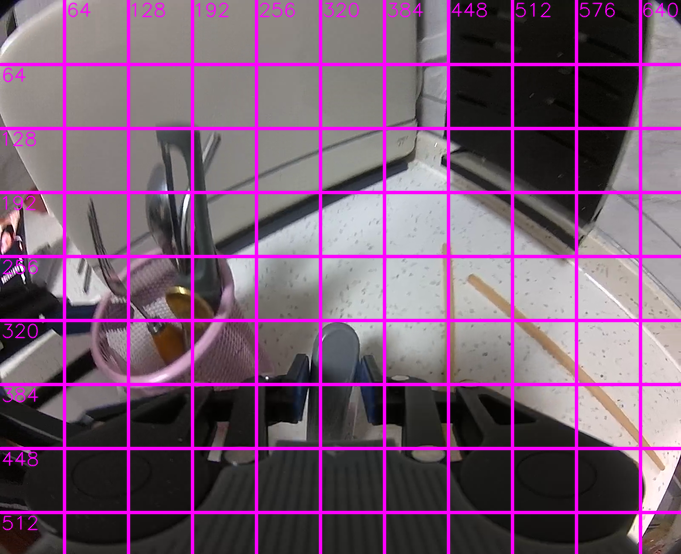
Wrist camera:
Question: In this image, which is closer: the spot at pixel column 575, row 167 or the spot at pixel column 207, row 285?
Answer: The spot at pixel column 207, row 285.

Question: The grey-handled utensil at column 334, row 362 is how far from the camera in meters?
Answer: 0.138 metres.

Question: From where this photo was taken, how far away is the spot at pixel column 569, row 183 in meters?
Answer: 0.185 metres.

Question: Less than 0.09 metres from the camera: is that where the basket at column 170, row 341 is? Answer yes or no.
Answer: No.

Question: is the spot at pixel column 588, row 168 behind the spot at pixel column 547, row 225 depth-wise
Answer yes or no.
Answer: No.

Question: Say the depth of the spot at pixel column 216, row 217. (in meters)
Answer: 0.266 metres.

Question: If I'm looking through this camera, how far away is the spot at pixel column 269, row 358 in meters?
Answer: 0.222 metres.

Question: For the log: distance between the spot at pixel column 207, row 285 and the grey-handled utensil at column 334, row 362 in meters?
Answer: 0.066 metres.

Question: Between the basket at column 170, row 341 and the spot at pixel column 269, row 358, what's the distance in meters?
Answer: 0.086 metres.

